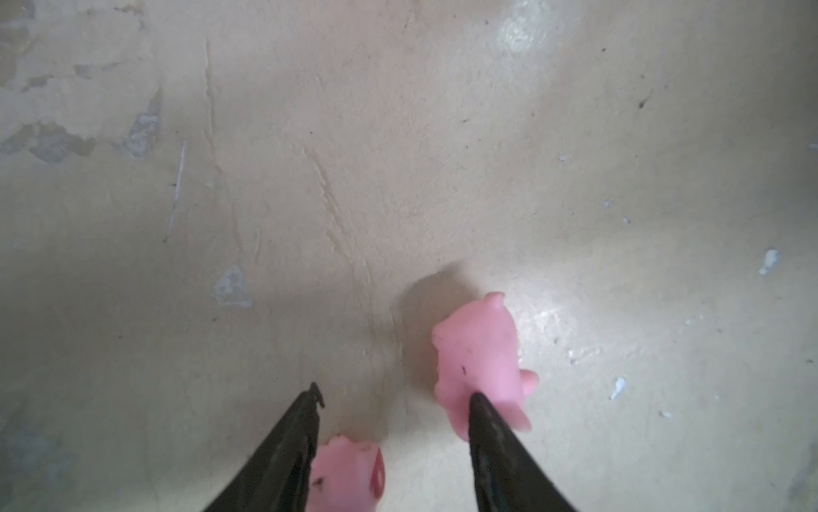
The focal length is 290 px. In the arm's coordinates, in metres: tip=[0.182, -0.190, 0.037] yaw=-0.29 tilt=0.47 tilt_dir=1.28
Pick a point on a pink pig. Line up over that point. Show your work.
Pink pig: at (475, 336)
Where the gripper would land: (390, 375)
Error right in the image ≈ 0.030 m
Error up in the image ≈ 0.022 m
Image right, in the arm's axes = (cos(yaw), sin(yaw)) = (cos(-0.29), sin(-0.29)) = (0.958, -0.286)
Image up, in the arm's axes = (-sin(yaw), cos(yaw)) = (0.286, 0.958)
Move = error right × image right + error up × image up = 0.030 × (0.958, -0.286) + 0.022 × (0.286, 0.958) = (0.035, 0.012) m
New position = tip + move = (0.182, -0.190) + (0.035, 0.012) = (0.217, -0.178) m
Distance to move = √(0.035² + 0.012²) = 0.037 m
Lined up to begin with (within 0.02 m)? 0.037 ≥ 0.02, so no
